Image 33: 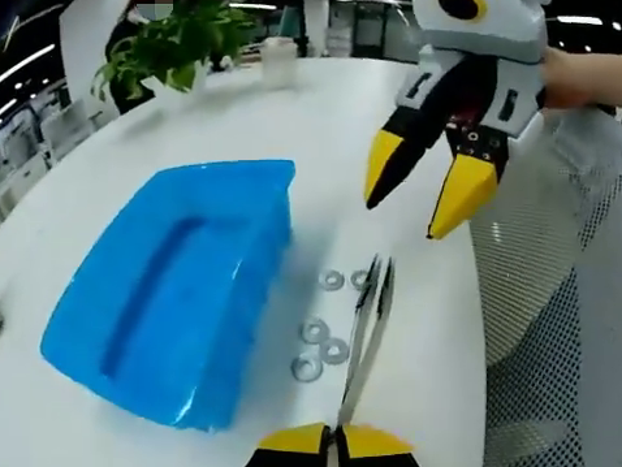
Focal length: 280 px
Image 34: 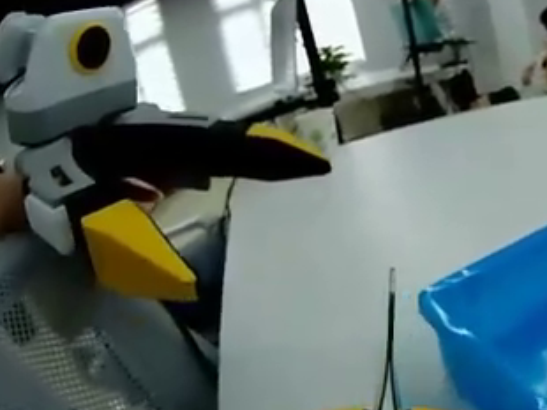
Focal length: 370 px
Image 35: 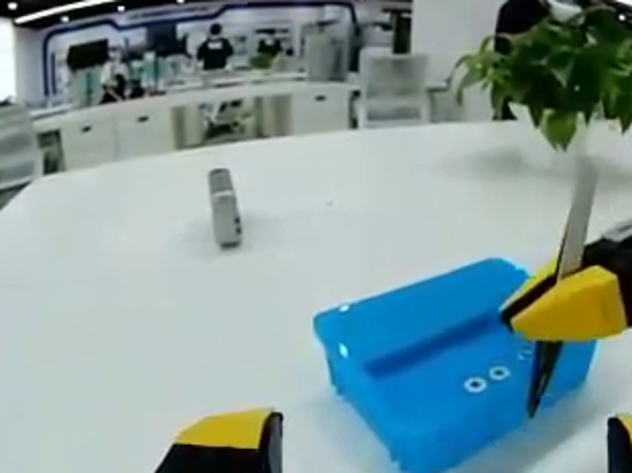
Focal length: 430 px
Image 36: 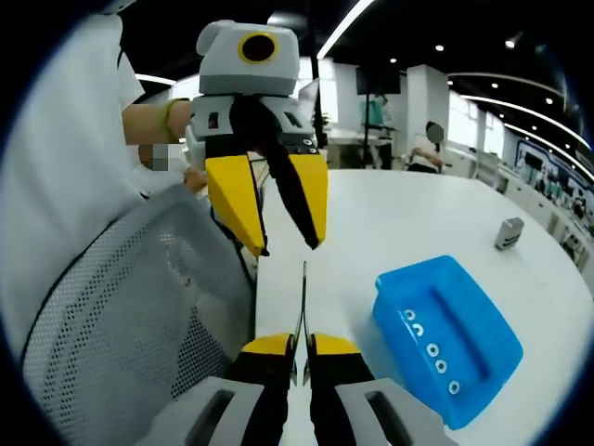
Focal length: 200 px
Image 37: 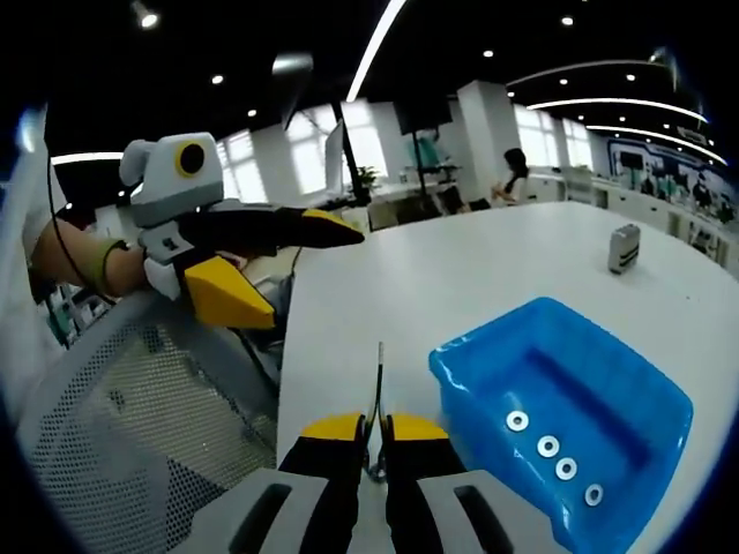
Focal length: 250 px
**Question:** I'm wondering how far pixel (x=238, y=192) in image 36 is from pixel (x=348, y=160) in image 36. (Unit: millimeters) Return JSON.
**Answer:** {"answer_mm": 2751}

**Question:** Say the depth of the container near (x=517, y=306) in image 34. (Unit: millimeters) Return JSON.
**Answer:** {"answer_mm": 159}

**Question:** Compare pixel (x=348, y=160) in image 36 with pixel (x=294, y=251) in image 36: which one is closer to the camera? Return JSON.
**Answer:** {"answer": "pixel (x=294, y=251) in image 36"}

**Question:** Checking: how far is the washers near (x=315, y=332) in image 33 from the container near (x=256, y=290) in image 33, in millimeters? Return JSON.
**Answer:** {"answer_mm": 40}

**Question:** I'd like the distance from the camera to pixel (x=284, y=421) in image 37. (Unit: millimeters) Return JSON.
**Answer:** {"answer_mm": 174}

